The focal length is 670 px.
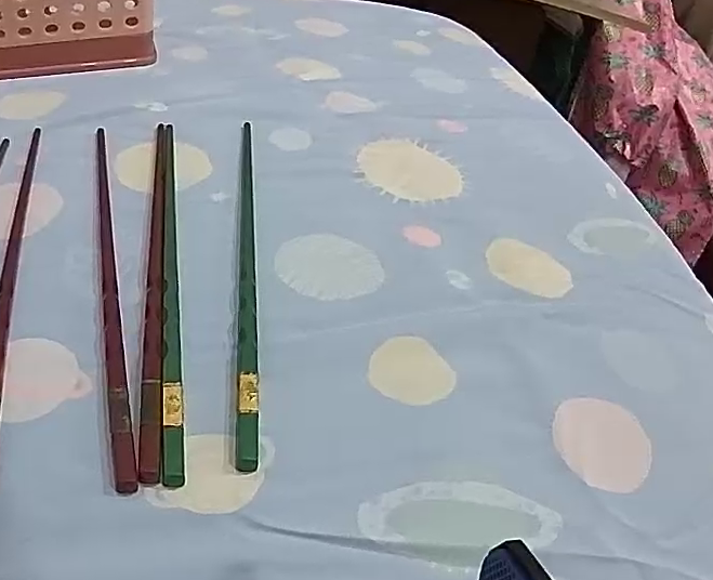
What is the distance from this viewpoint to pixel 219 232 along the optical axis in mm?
309

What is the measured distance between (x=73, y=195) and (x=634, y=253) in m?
0.311

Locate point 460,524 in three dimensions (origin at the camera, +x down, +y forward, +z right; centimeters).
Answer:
(7.6, 21.3, 3.7)

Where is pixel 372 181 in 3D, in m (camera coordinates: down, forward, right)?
(-0.060, 0.368, 0.010)

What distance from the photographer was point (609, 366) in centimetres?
29.2

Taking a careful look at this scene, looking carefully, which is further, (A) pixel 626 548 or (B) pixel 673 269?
(B) pixel 673 269

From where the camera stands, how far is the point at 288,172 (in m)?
0.361

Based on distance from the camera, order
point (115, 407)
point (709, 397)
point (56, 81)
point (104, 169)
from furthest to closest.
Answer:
point (56, 81) → point (104, 169) → point (709, 397) → point (115, 407)

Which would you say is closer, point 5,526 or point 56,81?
point 5,526

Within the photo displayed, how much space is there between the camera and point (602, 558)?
213mm

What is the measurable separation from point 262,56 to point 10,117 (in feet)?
0.655

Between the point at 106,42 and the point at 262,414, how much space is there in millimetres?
329

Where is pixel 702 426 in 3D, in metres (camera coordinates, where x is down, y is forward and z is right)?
(0.056, 0.275, 0.162)

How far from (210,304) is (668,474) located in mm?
204

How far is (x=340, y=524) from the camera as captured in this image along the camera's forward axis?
0.205 m

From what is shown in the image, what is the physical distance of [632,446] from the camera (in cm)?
25.7

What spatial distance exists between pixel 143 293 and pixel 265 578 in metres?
0.134

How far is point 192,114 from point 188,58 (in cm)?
9.9

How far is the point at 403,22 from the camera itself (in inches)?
24.85

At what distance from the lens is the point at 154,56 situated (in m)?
0.459

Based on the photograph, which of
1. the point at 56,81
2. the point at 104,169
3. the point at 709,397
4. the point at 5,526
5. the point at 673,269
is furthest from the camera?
the point at 56,81

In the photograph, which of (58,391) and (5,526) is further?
(58,391)

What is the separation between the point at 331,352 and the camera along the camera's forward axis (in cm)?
26.4
